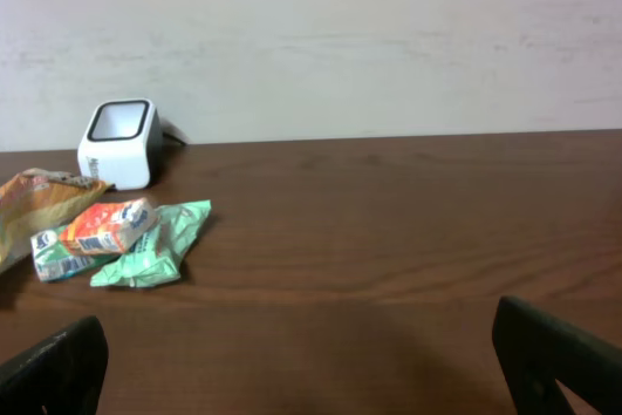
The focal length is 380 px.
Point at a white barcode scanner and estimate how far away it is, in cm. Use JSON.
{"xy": [120, 152], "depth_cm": 46.9}
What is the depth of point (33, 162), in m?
0.59
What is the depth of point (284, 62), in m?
0.55
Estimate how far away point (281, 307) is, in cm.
31.2
